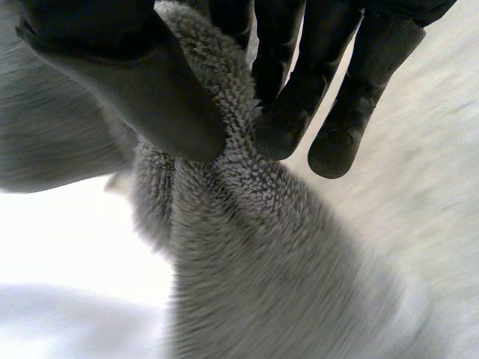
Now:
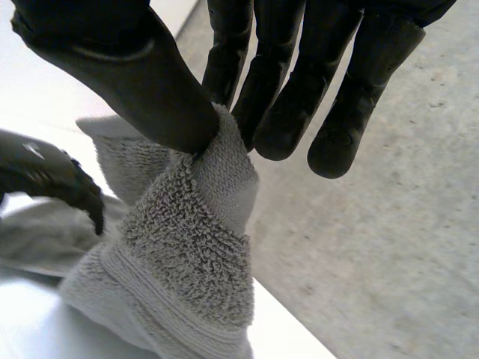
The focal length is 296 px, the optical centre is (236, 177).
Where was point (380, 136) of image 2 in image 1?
[407, 143]
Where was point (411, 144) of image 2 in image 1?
[447, 148]
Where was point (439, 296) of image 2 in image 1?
out of view
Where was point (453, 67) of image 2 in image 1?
out of view
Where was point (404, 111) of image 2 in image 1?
[432, 111]
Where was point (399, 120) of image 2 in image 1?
[427, 121]
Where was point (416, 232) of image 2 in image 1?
[472, 254]
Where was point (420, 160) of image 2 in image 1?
[462, 165]
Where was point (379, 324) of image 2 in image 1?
out of view
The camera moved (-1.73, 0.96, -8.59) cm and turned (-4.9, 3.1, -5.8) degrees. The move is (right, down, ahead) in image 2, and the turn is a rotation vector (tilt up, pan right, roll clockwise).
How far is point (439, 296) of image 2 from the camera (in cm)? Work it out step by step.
Same point in image 1: out of view, so can't triangulate
Depth by eye ≈ 57.9 cm
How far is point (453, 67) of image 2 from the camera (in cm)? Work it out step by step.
Same point in image 1: out of view, so can't triangulate
Depth by eye ≈ 61.0 cm
